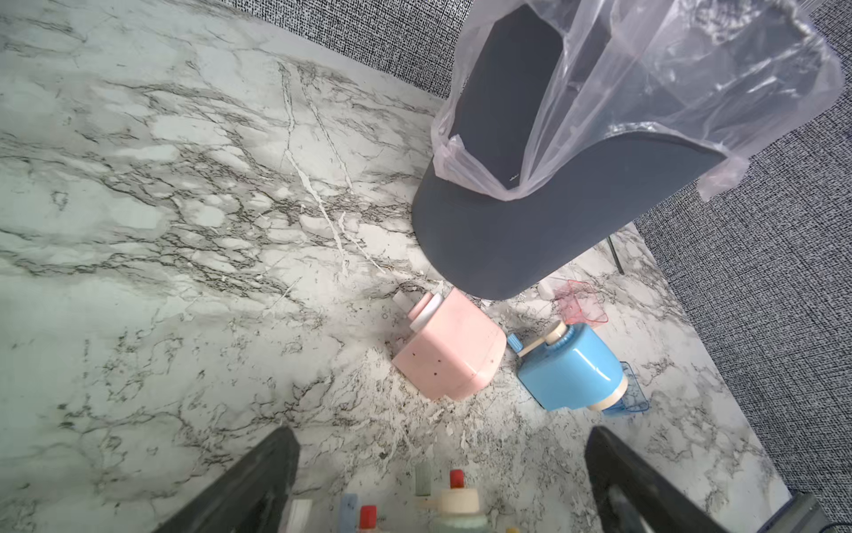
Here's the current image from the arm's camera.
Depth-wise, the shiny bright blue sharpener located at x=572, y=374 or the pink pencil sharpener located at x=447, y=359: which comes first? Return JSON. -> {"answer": "pink pencil sharpener"}
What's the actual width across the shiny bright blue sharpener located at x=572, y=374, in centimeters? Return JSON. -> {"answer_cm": 9.0}
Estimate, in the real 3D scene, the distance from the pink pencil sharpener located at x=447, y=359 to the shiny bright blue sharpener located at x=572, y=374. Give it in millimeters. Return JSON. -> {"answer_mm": 137}
